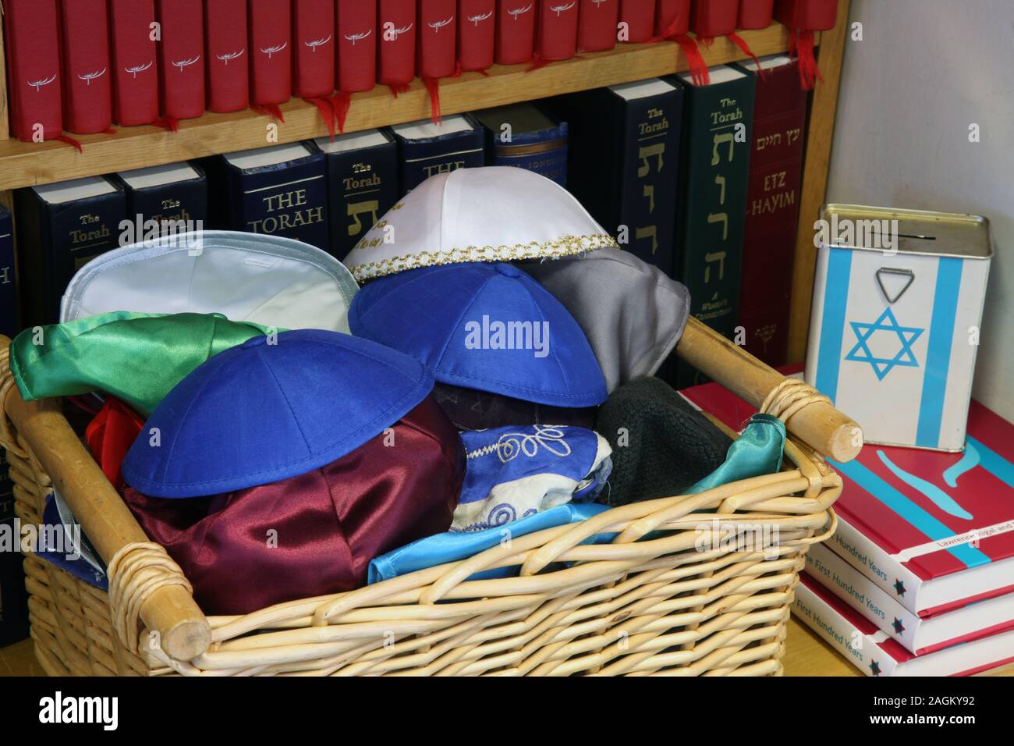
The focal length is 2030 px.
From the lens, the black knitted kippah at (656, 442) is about 1.105 metres away.
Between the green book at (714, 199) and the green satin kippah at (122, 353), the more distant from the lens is the green book.
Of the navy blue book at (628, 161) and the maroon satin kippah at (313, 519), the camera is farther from the navy blue book.
